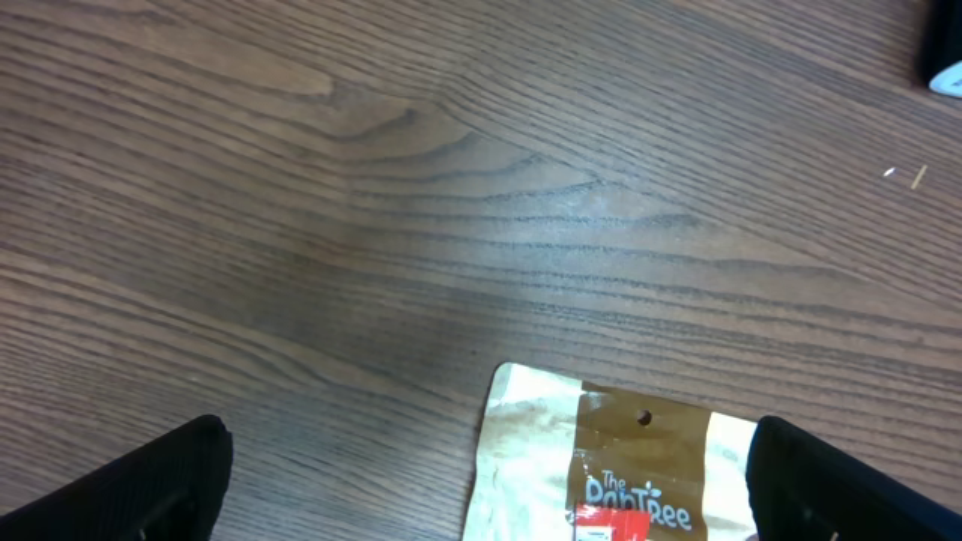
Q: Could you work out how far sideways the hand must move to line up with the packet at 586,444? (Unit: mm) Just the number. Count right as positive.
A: 52
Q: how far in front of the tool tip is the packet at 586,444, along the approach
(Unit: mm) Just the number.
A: 112
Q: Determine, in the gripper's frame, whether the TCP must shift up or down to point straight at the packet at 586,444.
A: down
